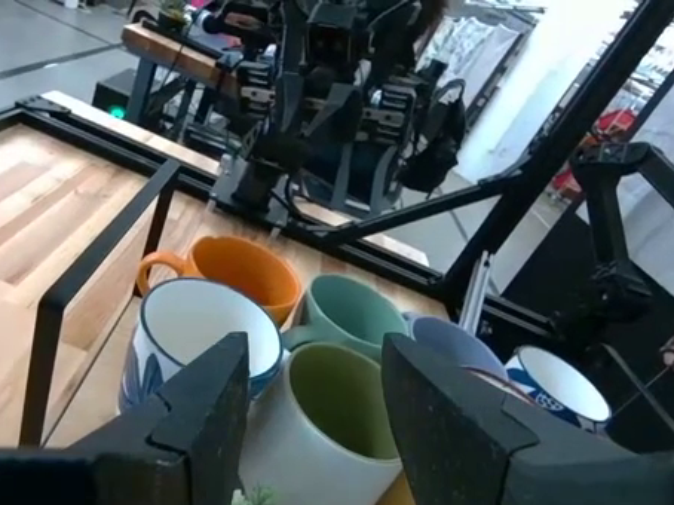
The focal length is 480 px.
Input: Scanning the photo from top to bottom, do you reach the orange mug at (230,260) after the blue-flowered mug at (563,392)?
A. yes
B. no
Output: B.
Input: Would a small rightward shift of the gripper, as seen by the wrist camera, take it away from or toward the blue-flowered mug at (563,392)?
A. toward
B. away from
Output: A.
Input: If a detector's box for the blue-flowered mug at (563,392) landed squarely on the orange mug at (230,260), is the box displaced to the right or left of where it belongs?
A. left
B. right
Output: A.
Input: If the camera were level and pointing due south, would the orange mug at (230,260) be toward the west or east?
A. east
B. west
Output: A.
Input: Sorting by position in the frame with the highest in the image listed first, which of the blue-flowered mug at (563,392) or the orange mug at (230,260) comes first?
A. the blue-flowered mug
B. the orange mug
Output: B.
